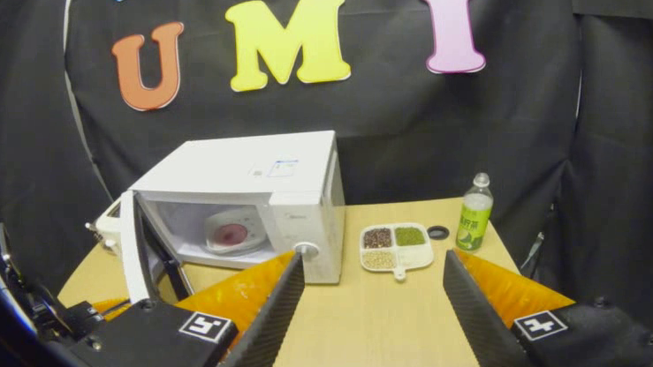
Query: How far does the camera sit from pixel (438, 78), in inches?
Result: 27.6
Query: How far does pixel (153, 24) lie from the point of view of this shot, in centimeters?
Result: 63.1
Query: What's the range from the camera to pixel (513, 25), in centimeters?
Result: 56.3
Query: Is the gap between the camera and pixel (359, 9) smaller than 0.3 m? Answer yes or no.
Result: no
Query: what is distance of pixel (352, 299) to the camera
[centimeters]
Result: 51.5
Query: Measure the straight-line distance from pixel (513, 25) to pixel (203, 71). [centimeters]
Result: 95.0
